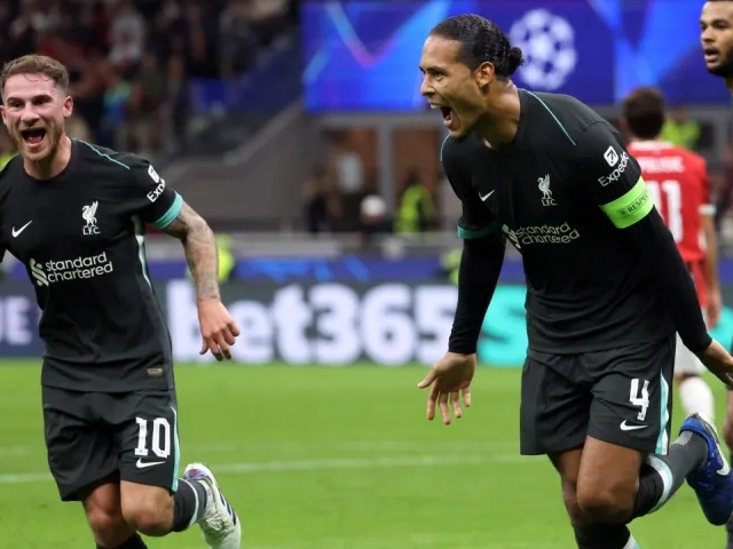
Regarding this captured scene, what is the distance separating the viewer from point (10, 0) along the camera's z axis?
61365mm

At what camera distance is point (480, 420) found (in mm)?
29106

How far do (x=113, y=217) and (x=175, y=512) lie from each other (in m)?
1.16

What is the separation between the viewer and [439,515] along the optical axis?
1919 cm

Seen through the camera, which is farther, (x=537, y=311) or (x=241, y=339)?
(x=241, y=339)

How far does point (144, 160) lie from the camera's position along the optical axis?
45.1ft

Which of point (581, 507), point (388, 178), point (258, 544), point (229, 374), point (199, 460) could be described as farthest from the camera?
point (388, 178)

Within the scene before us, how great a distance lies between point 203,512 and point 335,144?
1732 inches

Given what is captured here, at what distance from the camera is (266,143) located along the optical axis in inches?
2276

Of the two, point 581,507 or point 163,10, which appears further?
point 163,10

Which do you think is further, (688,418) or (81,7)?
(81,7)

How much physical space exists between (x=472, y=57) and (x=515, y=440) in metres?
14.5

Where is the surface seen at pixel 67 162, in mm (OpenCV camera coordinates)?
(-1164, -434, 13551)

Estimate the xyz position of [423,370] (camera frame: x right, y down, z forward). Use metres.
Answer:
(0.61, 1.03, 37.62)

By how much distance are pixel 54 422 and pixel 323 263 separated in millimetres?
26525

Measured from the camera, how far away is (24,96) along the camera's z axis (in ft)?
43.2

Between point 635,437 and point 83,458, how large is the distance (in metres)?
2.31

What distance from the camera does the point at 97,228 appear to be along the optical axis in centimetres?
1339

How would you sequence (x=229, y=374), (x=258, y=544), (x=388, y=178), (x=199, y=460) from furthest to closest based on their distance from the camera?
1. (x=388, y=178)
2. (x=229, y=374)
3. (x=199, y=460)
4. (x=258, y=544)

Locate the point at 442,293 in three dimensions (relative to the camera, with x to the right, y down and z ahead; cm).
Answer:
(82, 20, 3775)

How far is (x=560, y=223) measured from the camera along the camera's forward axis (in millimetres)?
12357

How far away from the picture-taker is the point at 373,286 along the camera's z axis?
38500mm

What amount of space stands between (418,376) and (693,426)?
22.7 m
